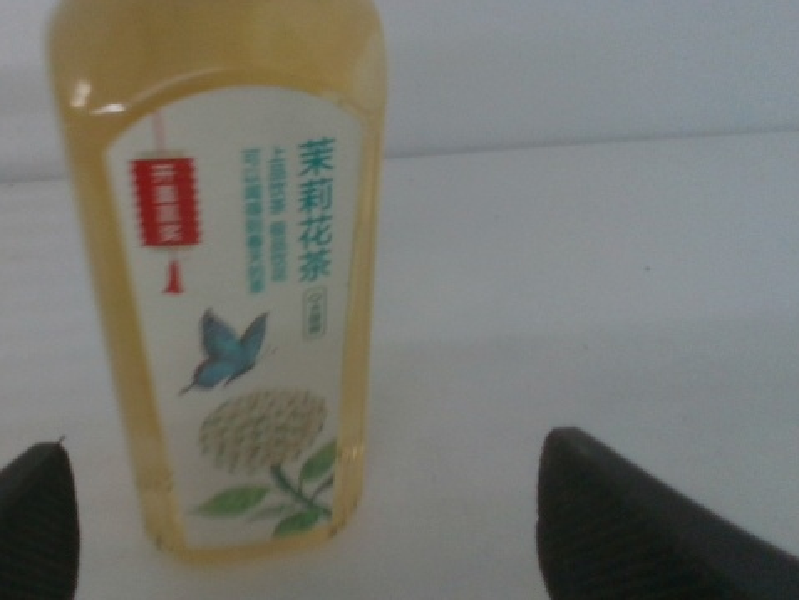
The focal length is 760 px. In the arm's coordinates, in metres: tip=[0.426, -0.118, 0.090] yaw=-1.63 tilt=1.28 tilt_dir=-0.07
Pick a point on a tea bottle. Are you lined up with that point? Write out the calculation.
Tea bottle: pixel (230, 282)
Spot straight below the gripper: below the picture
Gap right in the picture ≈ -0.013 m
Gap up in the picture ≈ 0.041 m
Picture right, in the arm's axes = (cos(yaw), sin(yaw)) = (cos(-1.63), sin(-1.63)) = (-0.059, -0.998)
Picture up, in the arm's axes = (-sin(yaw), cos(yaw)) = (0.998, -0.059)
Move = gap right * picture right + gap up * picture up = -0.013 * (-0.059, -0.998) + 0.041 * (0.998, -0.059) = (0.042, 0.011) m
Target = tip + move = (0.426, -0.118) + (0.042, 0.011) = (0.468, -0.107) m
Distance to move = sqrt(0.042^2 + 0.011^2) = 0.043 m
Lined up (within 0.02 m)? 0.043 >= 0.02, so no
